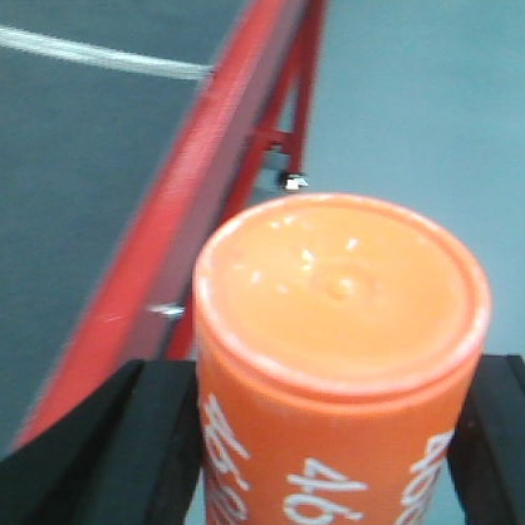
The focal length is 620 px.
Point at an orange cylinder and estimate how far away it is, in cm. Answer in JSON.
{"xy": [342, 279], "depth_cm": 10.0}
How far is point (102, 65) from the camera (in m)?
0.675
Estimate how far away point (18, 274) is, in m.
0.467
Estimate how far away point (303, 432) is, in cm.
8.7
